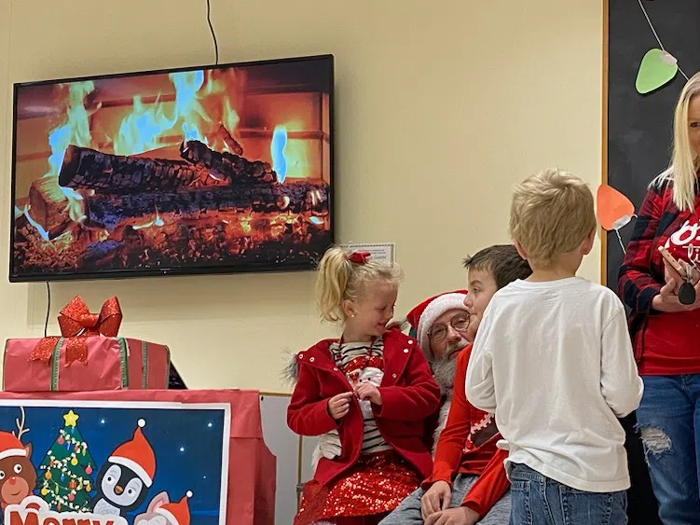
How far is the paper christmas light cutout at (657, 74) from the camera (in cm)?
362.9
